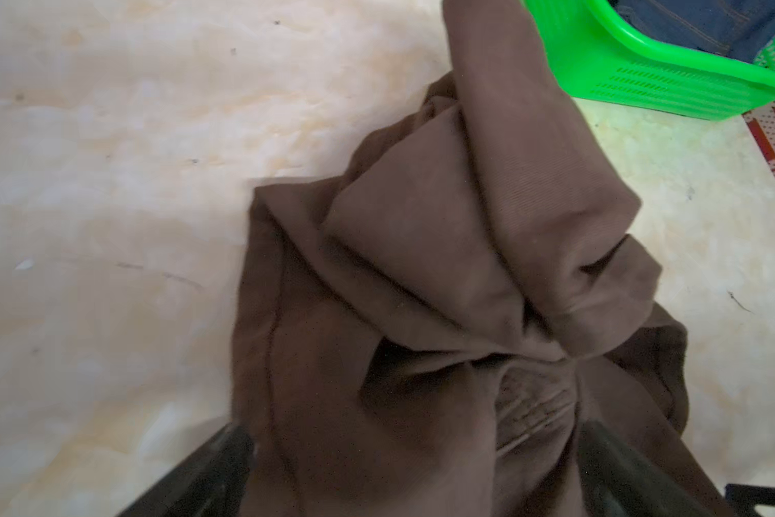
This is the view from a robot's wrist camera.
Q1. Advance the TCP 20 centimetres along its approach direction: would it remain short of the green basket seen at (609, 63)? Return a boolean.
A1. true

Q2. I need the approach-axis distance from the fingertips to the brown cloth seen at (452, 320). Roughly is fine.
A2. 9 centimetres

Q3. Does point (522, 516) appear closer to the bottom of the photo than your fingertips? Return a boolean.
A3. true

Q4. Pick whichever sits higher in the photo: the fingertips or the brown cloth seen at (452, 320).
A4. the brown cloth seen at (452, 320)

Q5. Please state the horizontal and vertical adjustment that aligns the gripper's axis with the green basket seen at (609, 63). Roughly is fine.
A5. right 19 centimetres, then up 8 centimetres

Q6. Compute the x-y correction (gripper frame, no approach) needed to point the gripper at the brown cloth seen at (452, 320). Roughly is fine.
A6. right 2 centimetres, then down 3 centimetres

